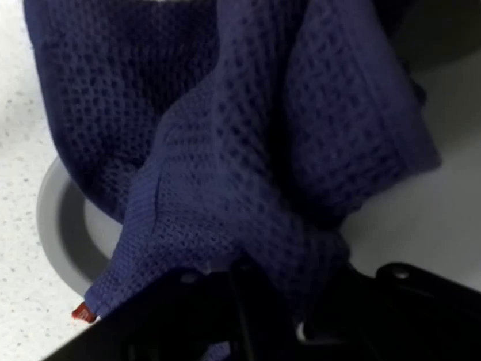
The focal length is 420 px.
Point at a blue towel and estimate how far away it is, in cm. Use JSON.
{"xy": [234, 110], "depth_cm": 11.5}
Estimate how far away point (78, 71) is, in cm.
16.8
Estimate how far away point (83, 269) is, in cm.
22.0
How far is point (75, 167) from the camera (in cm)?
18.3
